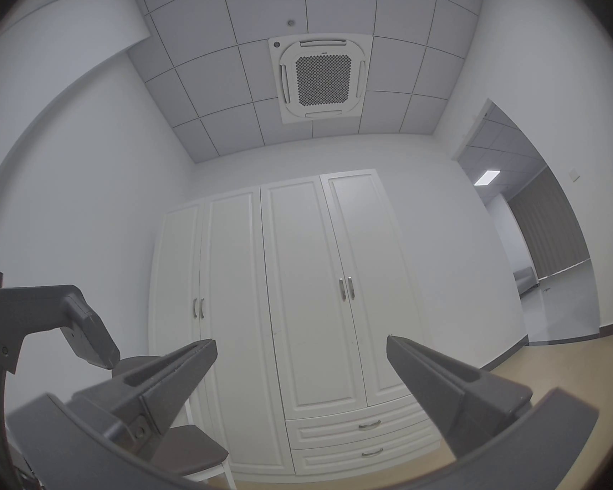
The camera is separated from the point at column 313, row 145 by 211.7 centimeters.
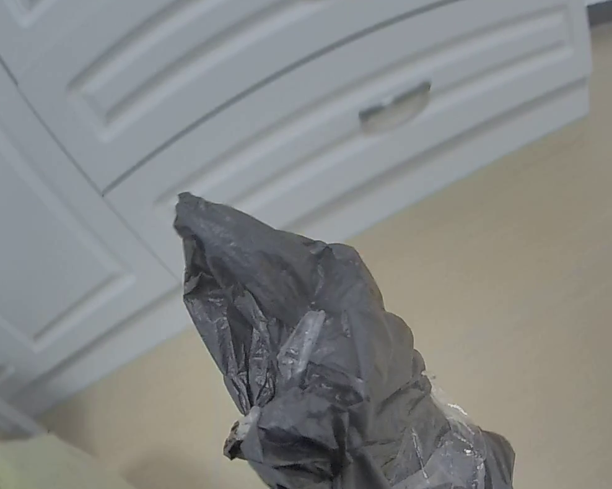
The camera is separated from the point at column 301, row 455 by 6.2 centimeters.
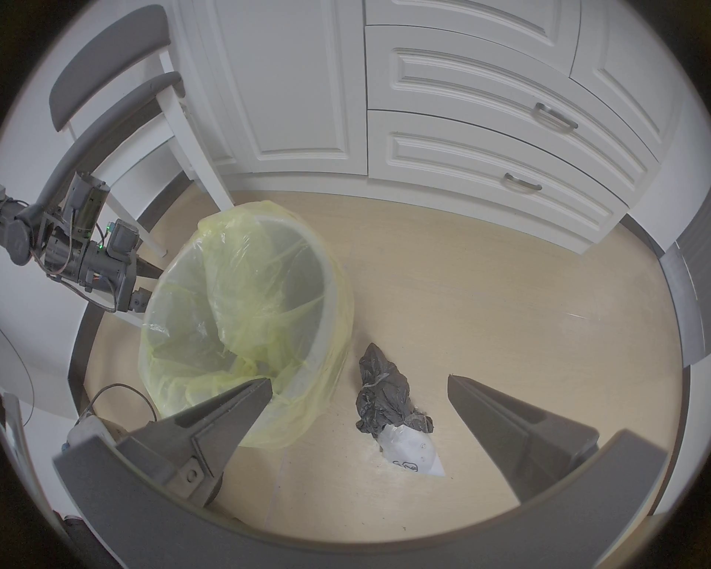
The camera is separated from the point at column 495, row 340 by 34.1 centimeters.
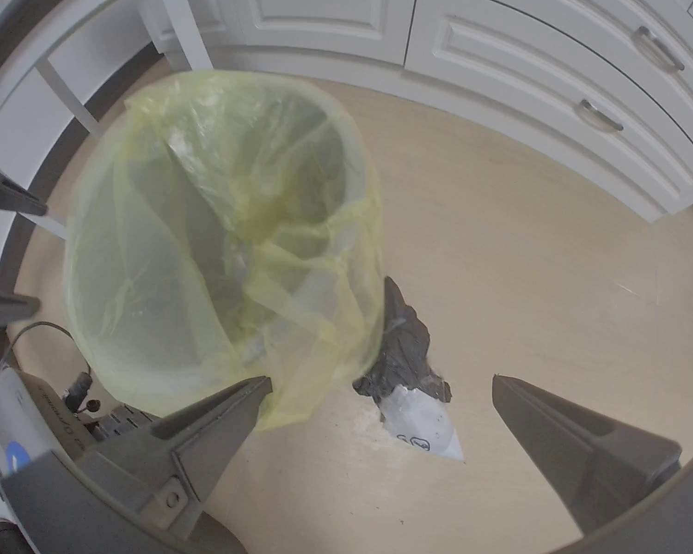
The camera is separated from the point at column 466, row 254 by 35.1 centimeters.
